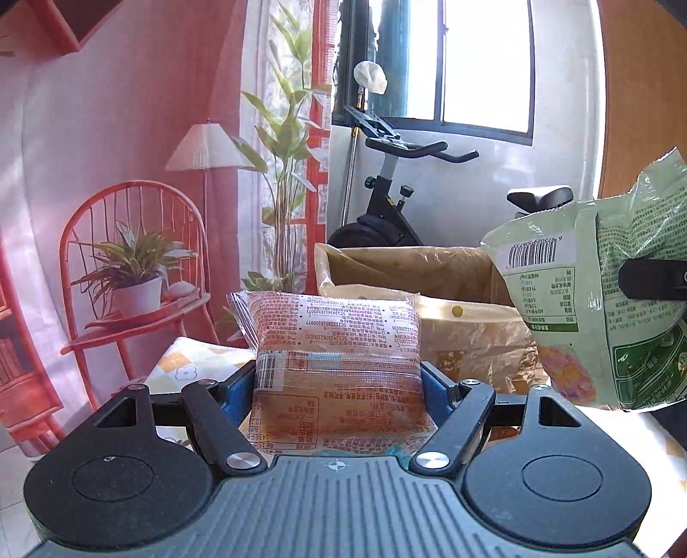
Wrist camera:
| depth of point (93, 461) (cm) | 4.7 |
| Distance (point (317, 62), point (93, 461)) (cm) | 114.3 |
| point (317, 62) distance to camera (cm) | 86.9 |
